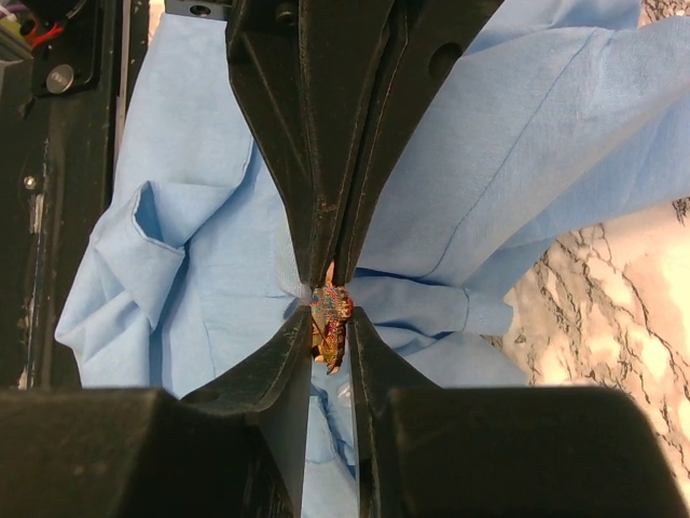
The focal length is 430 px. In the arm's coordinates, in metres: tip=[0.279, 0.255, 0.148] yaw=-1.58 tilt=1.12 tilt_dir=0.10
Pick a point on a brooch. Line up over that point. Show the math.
Brooch: at (331, 271)
Spot straight below the gripper: (330, 317)
Offset right in the picture ≈ 0.005 m
Offset up in the picture ≈ 0.013 m
Picture right, in the arm's axes = (cos(yaw), sin(yaw)) = (cos(-1.58), sin(-1.58)) = (-0.009, -1.000)
Picture up, in the arm's axes = (-sin(yaw), cos(yaw)) = (1.000, -0.009)
Move = offset right × picture right + offset up × picture up = 0.005 × (-0.009, -1.000) + 0.013 × (1.000, -0.009) = (0.013, -0.005) m
Target = tip + move = (0.279, 0.255) + (0.013, -0.005) = (0.292, 0.250) m
Distance to move = √(0.013² + (-0.005)²) = 0.014 m
Already lined up (within 0.02 m)? 0.014 < 0.02, so yes
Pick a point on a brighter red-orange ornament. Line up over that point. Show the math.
Brighter red-orange ornament: at (331, 325)
Spot straight below the gripper: (330, 317)
Offset right in the picture ≈ 0.004 m
Offset up in the picture ≈ -0.004 m
Picture right, in the arm's axes = (cos(yaw), sin(yaw)) = (cos(-1.58), sin(-1.58)) = (-0.009, -1.000)
Picture up, in the arm's axes = (-sin(yaw), cos(yaw)) = (1.000, -0.009)
Move = offset right × picture right + offset up × picture up = 0.004 × (-0.009, -1.000) + (-0.004) × (1.000, -0.009) = (-0.004, -0.004) m
Target = tip + move = (0.279, 0.255) + (-0.004, -0.004) = (0.275, 0.251) m
Distance to move = √((-0.004)² + (-0.004)²) = 0.006 m
Already lined up (within 0.02 m)? 0.006 < 0.02, so yes
